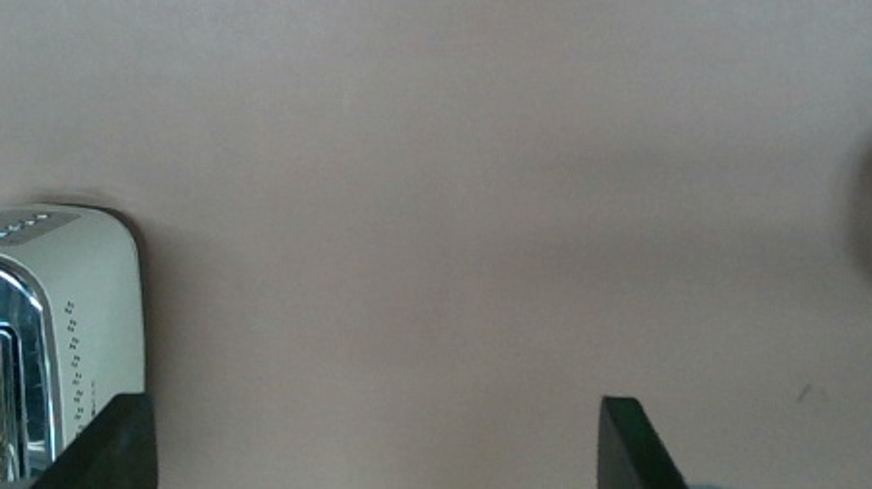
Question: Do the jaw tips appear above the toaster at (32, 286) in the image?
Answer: No.

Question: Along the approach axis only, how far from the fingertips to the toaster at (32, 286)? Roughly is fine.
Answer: Roughly 328 mm.

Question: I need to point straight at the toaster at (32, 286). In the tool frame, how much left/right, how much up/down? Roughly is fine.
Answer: Left by 250 mm, then down by 52 mm.

